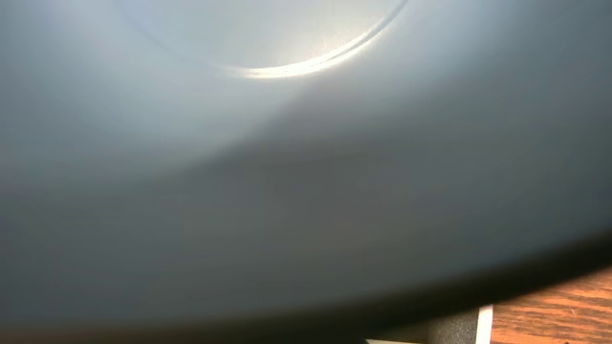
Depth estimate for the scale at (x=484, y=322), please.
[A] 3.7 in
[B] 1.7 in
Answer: A
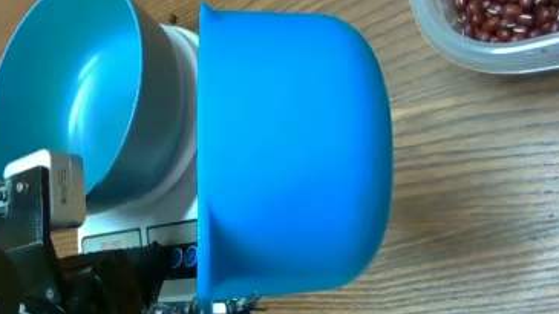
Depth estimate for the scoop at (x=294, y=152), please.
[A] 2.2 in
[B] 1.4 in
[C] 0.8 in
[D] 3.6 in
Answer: D
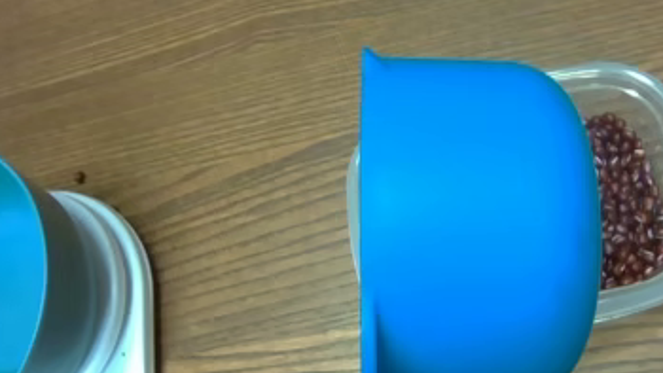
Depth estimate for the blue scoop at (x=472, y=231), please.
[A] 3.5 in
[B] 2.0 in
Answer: A
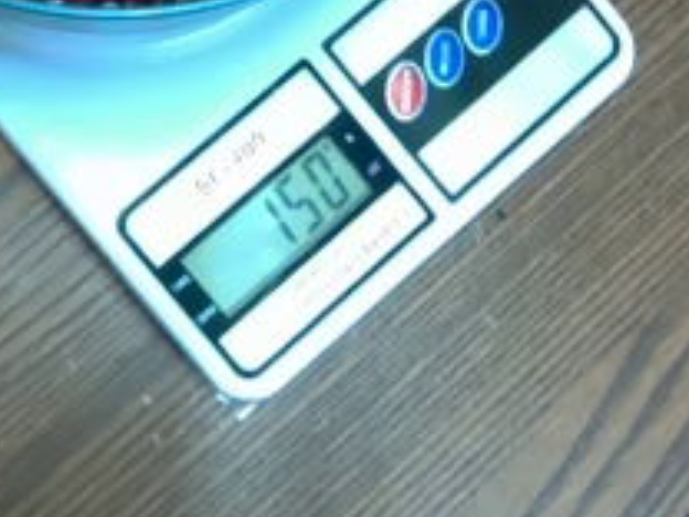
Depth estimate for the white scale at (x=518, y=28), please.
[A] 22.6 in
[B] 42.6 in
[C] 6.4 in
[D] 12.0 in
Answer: D
